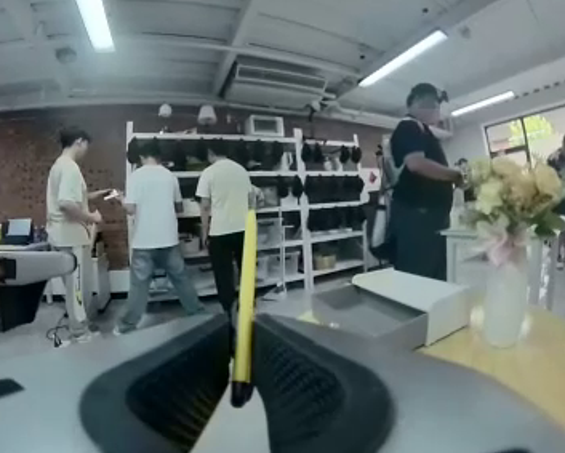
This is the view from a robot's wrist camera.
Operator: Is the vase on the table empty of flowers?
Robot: No, the vase has flowers in it.
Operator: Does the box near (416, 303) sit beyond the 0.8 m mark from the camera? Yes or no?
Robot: No.
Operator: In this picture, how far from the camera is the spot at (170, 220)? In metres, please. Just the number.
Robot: 1.88
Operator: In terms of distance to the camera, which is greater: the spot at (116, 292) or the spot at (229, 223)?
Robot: spot at (116, 292)
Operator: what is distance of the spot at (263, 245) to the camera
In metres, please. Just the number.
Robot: 2.87
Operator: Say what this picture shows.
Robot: It shows a gripper with a yellow stick-like object between its fingers, in a room with several people, white shelves and a vase of flowers.
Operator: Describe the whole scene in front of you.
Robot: You are in a bright indoor room with a brick wall, where three people in light shirts stand near white shelves filled with dark items. Another person in dark clothes and a cap stands to the right, near a vase of flowers on a wooden table. Close to you, a yellow stick-like object is between the dark gripper fingers, with an open white and grey box beyond it.
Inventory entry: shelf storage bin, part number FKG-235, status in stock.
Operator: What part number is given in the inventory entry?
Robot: FKG-235
